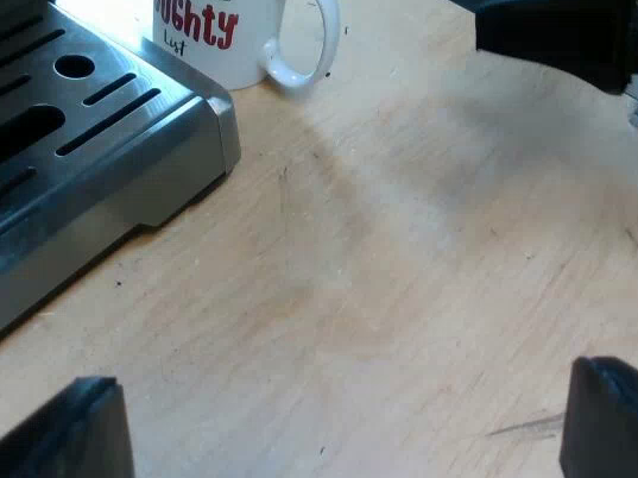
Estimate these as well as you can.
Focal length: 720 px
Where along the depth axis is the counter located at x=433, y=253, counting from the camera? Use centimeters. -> 41.0 centimeters
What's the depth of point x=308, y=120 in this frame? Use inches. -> 18.2 inches
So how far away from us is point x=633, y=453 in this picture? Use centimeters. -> 9.6 centimeters
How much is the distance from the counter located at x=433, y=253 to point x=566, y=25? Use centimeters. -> 14.1 centimeters
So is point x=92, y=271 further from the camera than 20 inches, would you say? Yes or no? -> no
